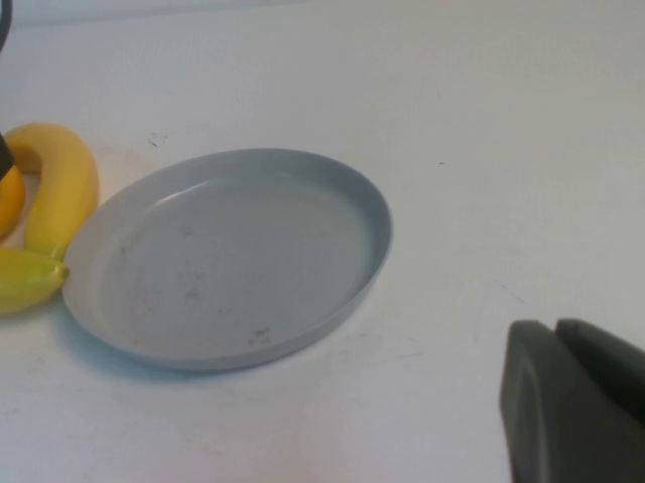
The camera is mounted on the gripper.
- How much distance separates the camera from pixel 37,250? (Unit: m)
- About 0.356 meters.
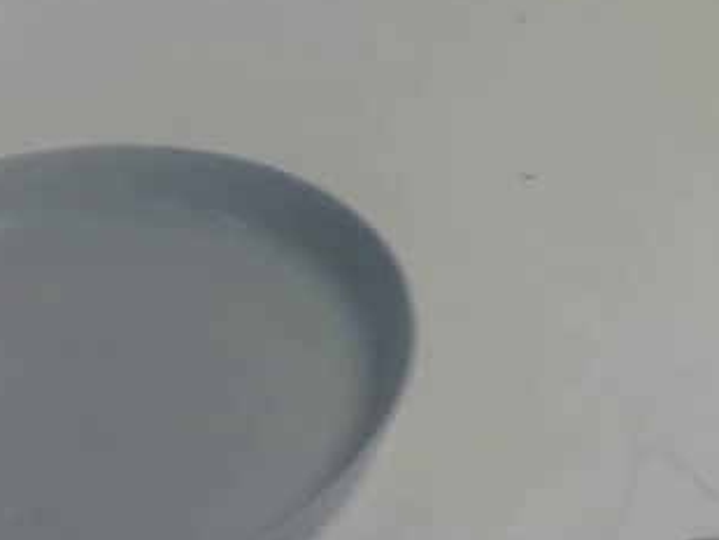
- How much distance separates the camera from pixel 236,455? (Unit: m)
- About 0.335 meters.
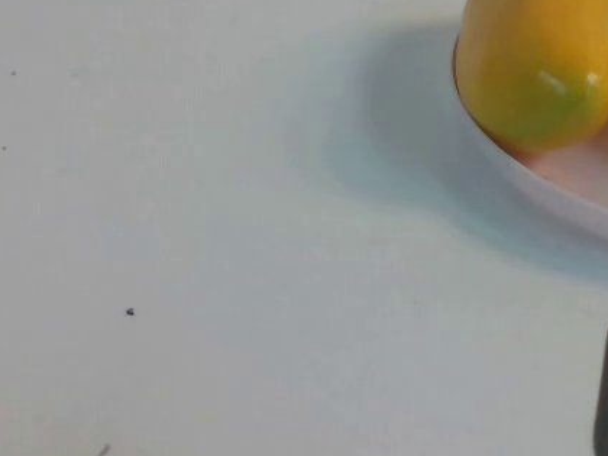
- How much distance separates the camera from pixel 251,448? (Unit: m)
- About 0.248 meters.
